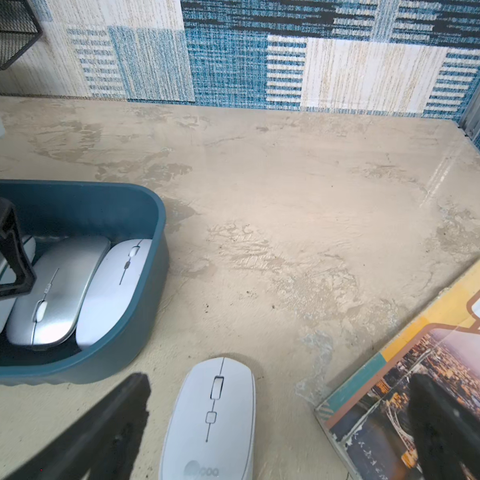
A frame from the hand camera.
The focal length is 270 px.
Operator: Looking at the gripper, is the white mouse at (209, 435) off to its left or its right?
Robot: left
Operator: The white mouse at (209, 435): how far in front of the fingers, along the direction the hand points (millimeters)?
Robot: around 40 millimeters
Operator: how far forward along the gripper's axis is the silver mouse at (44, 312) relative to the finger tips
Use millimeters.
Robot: around 109 millimeters
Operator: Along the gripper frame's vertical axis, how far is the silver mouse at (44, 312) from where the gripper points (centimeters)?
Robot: down 6 centimeters
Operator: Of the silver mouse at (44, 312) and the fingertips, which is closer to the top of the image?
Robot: the silver mouse at (44, 312)
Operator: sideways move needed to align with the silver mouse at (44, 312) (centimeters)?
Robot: left 19 centimeters
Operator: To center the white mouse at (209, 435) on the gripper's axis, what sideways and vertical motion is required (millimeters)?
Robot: left 46 millimeters and down 97 millimeters
